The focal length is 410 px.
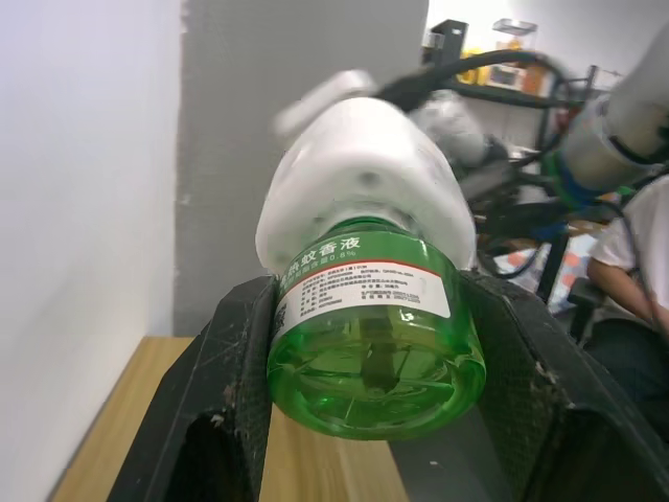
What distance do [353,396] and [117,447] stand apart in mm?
378

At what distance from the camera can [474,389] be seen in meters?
0.075

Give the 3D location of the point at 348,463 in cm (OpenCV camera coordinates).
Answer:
(1.4, 20.2, 38.3)

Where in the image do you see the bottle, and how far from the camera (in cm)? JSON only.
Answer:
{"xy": [372, 334], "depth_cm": 6.6}

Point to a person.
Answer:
(627,273)

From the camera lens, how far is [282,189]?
0.341 feet

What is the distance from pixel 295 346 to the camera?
0.071m

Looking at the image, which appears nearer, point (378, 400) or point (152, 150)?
point (378, 400)

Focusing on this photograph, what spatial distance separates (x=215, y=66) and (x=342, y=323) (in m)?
0.577

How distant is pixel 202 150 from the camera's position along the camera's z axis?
1.938 feet

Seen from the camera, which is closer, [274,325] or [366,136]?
[274,325]

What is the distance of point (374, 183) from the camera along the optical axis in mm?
97

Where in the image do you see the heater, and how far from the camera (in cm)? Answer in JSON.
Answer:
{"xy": [362, 178], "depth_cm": 9.8}

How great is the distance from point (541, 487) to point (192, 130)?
60.2 cm

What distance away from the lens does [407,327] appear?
0.067 m

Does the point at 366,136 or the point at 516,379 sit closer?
the point at 516,379

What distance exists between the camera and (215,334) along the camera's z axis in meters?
0.069

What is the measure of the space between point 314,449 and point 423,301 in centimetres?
37.6

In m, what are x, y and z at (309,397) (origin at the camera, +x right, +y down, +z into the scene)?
(-0.005, 0.028, 0.078)

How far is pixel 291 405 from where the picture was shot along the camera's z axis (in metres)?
0.079
